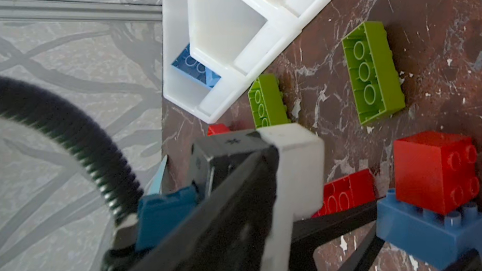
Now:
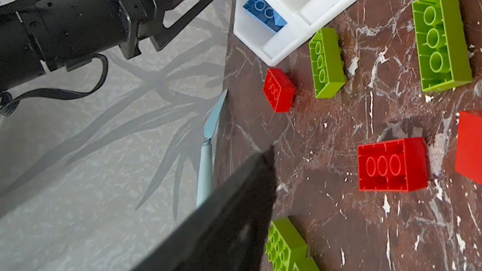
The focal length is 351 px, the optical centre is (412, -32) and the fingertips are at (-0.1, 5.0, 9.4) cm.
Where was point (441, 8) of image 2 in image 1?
[368, 41]
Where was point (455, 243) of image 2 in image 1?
[409, 265]
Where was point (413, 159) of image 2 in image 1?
[362, 192]
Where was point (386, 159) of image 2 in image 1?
[335, 198]
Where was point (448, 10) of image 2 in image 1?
[375, 42]
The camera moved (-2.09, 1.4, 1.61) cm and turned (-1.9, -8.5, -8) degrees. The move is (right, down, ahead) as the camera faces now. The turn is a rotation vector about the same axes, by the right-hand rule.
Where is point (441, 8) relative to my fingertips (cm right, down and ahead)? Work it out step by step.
Same point in image 1: (368, 41)
Lens distortion: small
Without the rotation = (368, 41) rotated by (1.9, 8.5, 8) degrees = (411, 25)
Parallax in x = 411 - 441 = -30 px
Pixels from centre = 411 - 412 = -1 px
Depth = (focal length * move right - pixels from centre * move ahead) / parallax = (351 * (-2.09) - (-1) * 1.61) / (-30) = (-733.59 - (-1.61)) / (-30) = -731.98 / (-30) = 24.4 cm
Right of the camera ~ 2.0 cm
Down from the camera ~ 2.5 cm
From the fingertips = (right, down, depth) - fingertips = (2.0, 2.5, 24.4) - (-0.1, 5.0, 9.4) = (2.1, -2.5, 15.0) cm
Between the fingers? no
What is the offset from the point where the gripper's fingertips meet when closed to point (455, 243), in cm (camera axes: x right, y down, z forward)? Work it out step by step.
Same point in image 1: (409, 265)
Lens distortion: small
Without the rotation = (409, 265) rotated by (1.9, 8.5, 8) degrees = (421, 246)
Parallax in x = 421 - 455 = -34 px
Pixels from centre = 421 - 412 = 9 px
Depth = (focal length * move right - pixels from centre * move ahead) / parallax = (351 * (-2.09) - 9 * 1.61) / (-34) = (-733.59 - 14.49) / (-34) = -748.08 / (-34) = 22.0 cm
Right of the camera ~ 2.7 cm
Down from the camera ~ 16.1 cm
From the fingertips = (right, down, depth) - fingertips = (2.7, 16.1, 22.0) - (-0.1, 5.0, 9.4) = (2.8, 11.1, 12.6) cm
Between the fingers? no
